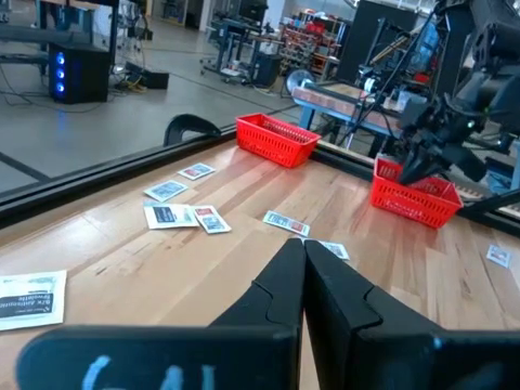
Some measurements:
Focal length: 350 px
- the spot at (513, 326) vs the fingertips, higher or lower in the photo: lower
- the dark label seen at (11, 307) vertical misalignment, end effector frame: 104 mm down
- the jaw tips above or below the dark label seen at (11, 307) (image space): above
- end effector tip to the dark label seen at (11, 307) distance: 254 mm
